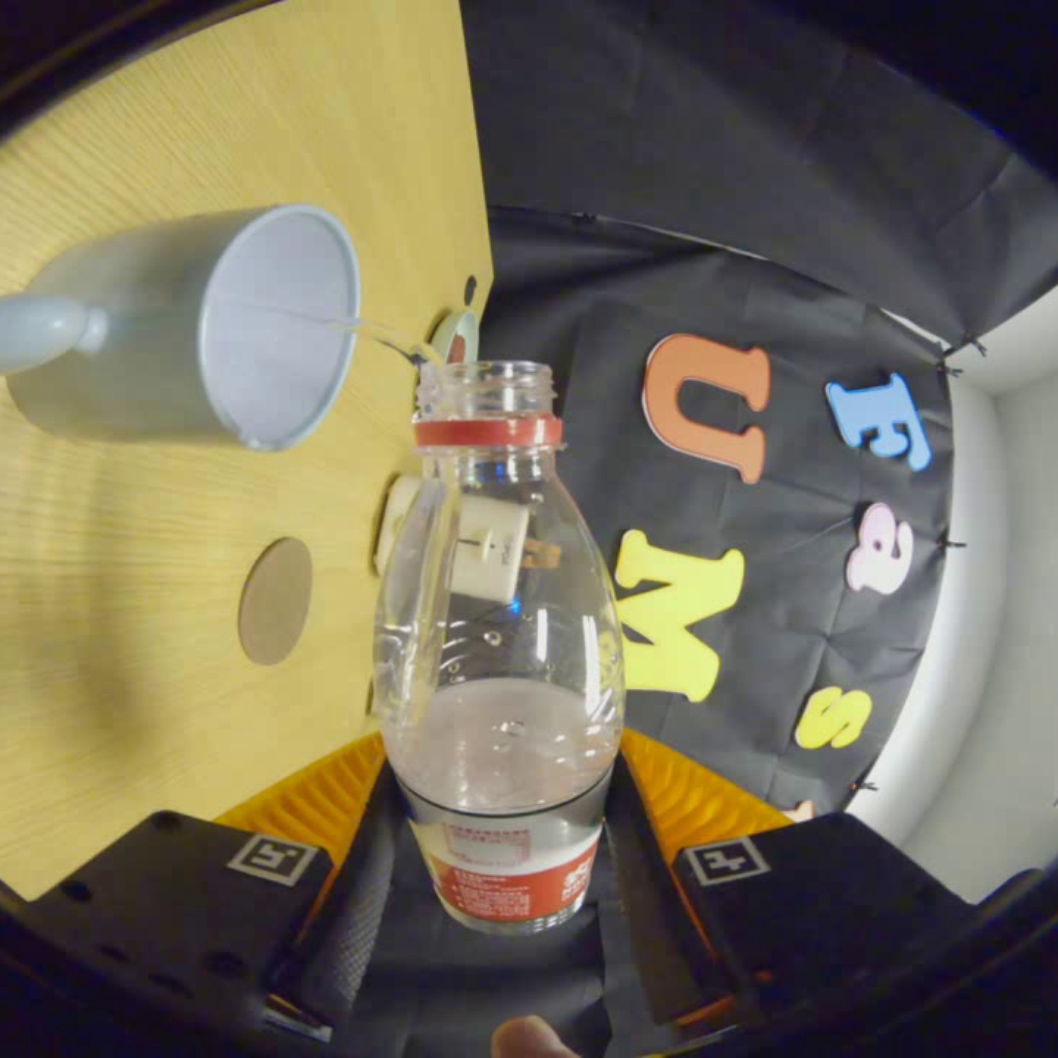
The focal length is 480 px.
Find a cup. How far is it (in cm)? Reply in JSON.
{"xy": [172, 340], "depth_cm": 7.6}
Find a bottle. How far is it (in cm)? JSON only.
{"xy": [498, 688], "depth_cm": 9.6}
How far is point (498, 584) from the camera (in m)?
0.096
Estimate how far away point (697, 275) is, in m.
0.897
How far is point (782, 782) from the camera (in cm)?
95.1
